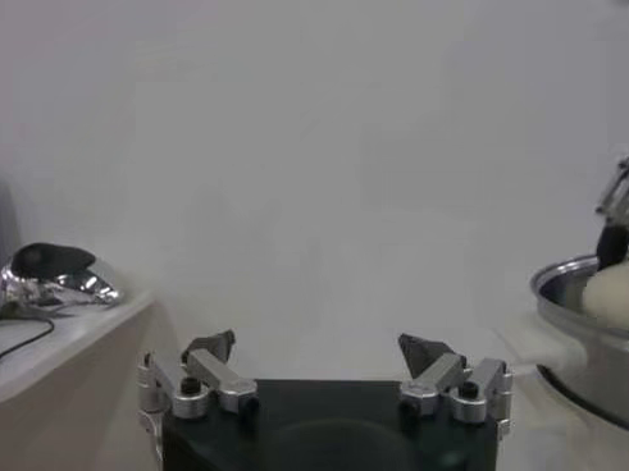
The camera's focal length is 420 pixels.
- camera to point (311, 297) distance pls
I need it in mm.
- It's about 705mm away.
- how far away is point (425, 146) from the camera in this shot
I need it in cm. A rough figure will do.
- The depth is 68cm.
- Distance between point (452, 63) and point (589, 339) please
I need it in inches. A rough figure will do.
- It's about 20in.
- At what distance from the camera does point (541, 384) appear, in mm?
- 364mm, roughly.
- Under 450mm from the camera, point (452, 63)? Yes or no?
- No.
